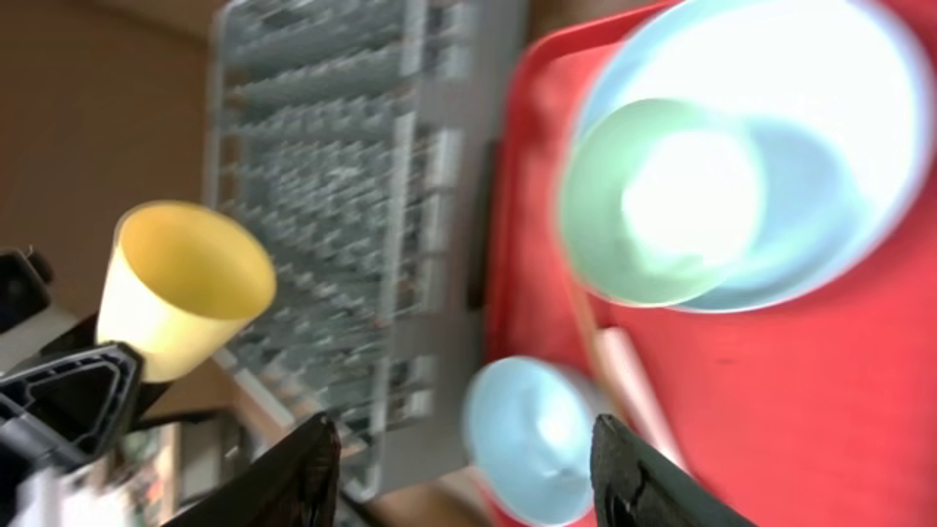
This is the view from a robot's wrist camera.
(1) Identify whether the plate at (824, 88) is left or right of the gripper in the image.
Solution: right
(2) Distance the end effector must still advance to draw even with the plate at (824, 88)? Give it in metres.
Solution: 0.187
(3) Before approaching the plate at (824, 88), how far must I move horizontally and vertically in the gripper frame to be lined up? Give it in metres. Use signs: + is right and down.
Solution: [0.185, -0.052]
